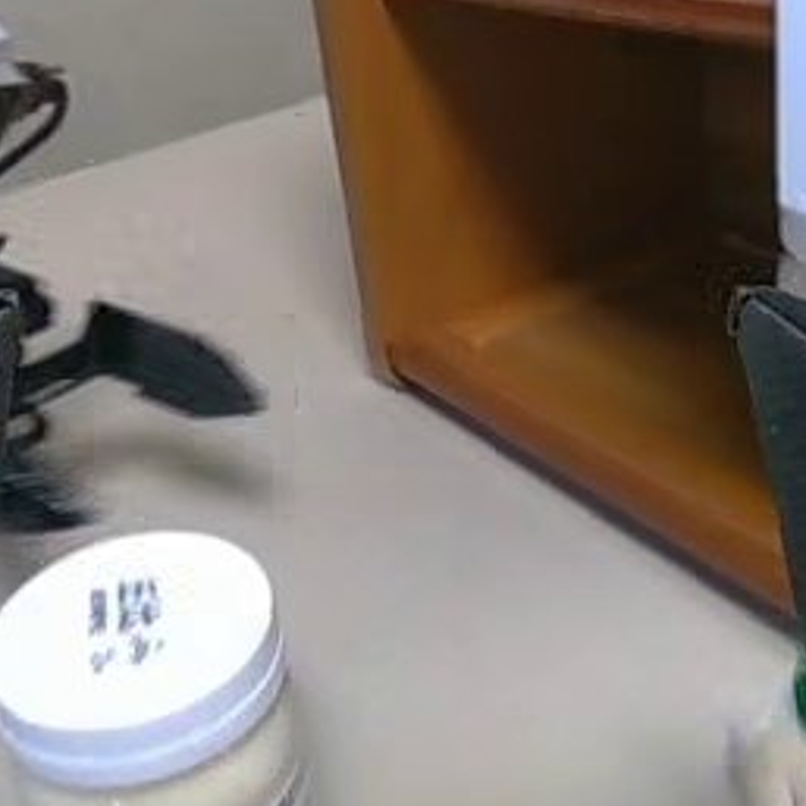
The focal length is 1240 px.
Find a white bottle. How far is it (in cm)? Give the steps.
Location: (130, 663)
Edge pixels: (10, 743), (287, 690)
Size in the image = sqrt((287 - 10)**2 + (743 - 690)**2) = 282 px
Actual size ~ 5.3 cm
Depth = focal length * actual size / size in the image = 1240 * 5.3 / 282 = 23.3 cm
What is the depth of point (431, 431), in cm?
45.6
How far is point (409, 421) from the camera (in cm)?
46.5
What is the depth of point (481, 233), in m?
0.473
